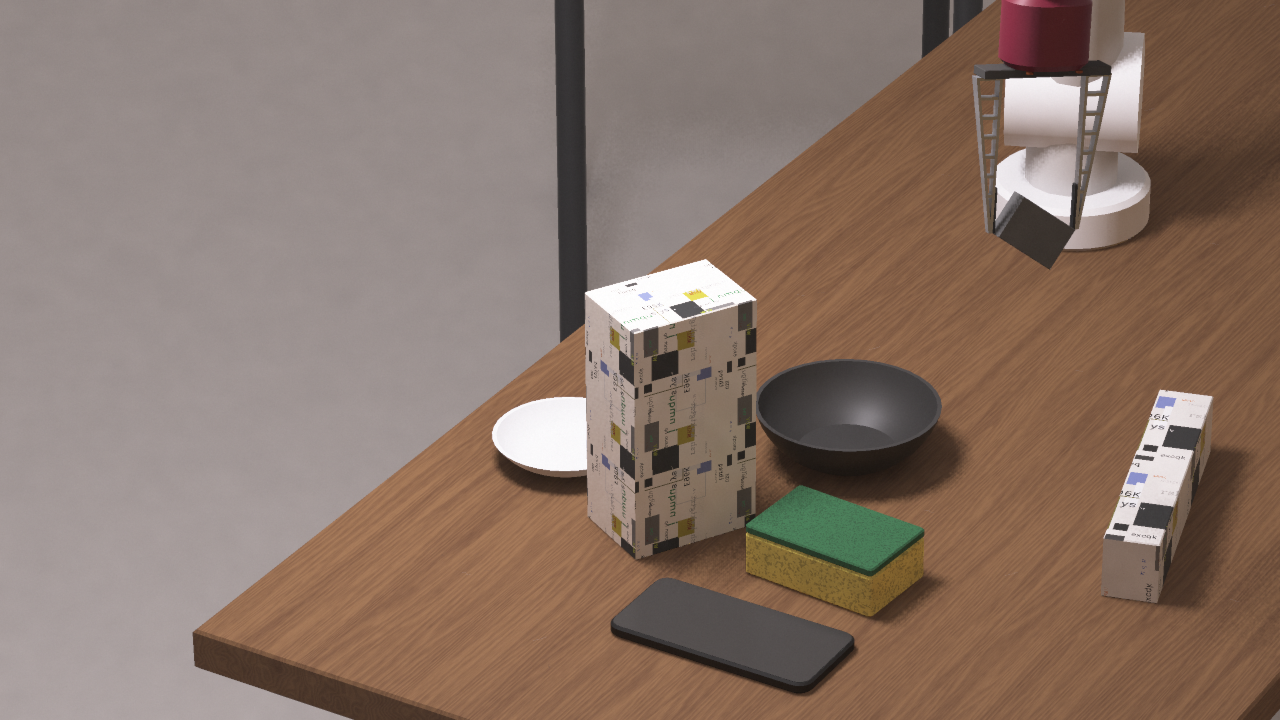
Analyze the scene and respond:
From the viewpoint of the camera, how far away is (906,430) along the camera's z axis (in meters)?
3.334

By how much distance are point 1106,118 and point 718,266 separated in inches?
12.06

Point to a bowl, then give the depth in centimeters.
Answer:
(545,436), 334.4 centimeters

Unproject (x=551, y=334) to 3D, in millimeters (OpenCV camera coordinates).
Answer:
(-89, -26, 4843)

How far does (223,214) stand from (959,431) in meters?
1.858

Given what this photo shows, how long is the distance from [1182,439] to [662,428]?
1.186 feet

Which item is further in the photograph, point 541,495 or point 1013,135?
point 1013,135

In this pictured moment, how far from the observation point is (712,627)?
3.117 m

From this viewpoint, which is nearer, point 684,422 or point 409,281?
point 684,422

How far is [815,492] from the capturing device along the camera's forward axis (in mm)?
3208

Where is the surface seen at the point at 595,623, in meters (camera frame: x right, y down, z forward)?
(-0.029, 0.172, 3.137)

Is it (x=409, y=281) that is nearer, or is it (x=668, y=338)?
(x=668, y=338)

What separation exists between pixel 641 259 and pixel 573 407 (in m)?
1.632

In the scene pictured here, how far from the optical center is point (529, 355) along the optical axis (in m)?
4.805

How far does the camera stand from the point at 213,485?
458.5 centimetres

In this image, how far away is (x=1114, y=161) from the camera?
11.804 ft

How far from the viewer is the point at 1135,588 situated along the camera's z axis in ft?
10.343

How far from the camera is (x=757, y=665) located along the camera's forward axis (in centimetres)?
307.6

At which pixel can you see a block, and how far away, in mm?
(1032, 230), 3079 mm
